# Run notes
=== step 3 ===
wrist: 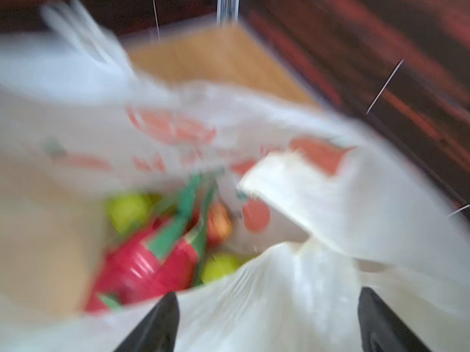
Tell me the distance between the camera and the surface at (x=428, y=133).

about 371 mm

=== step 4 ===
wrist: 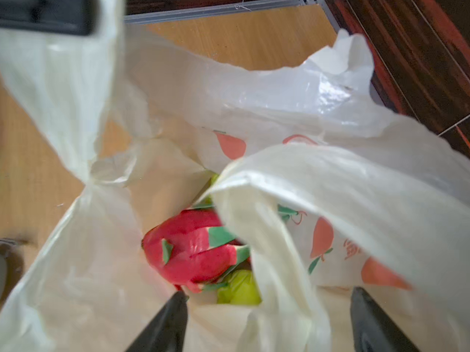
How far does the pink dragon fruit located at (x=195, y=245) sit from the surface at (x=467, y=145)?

about 445 mm

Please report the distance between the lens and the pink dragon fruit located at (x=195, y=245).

about 296 mm

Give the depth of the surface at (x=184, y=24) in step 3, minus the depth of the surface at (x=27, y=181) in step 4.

249 mm

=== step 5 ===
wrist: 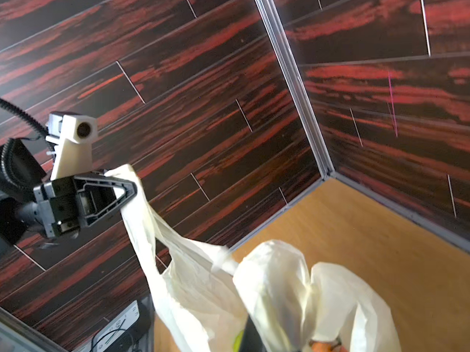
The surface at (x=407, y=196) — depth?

about 579 mm

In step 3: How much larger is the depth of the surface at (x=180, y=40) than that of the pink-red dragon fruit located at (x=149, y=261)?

about 309 mm

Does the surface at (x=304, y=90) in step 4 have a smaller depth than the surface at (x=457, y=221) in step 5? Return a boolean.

true

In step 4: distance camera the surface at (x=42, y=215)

about 388 mm

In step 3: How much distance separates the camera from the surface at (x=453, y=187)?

about 376 mm

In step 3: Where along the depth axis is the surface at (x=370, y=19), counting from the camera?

about 367 mm

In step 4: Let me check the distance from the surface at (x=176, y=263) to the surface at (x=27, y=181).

about 267 mm

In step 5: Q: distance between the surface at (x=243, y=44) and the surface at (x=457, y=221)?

about 681 mm

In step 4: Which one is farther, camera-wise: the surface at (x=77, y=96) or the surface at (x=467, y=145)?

the surface at (x=467, y=145)

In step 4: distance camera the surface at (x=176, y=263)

about 301 mm

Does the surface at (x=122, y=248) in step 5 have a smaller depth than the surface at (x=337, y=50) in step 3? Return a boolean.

false

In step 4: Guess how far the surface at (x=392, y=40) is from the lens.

about 441 mm

